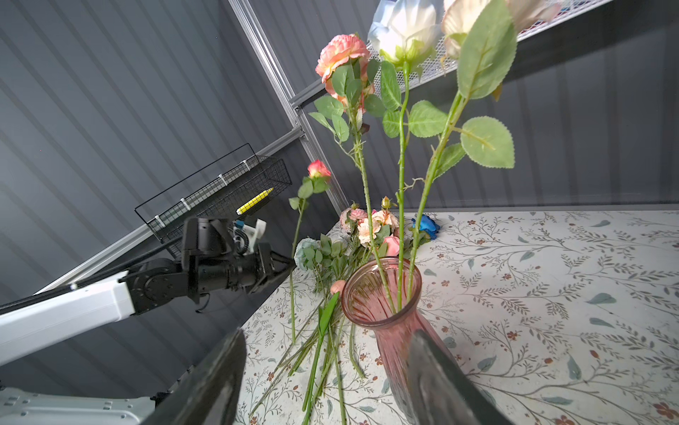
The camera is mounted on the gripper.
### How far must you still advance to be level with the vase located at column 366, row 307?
15.7cm

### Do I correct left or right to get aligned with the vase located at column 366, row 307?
right

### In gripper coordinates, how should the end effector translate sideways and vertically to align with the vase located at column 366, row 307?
5.3cm right and 15.9cm down

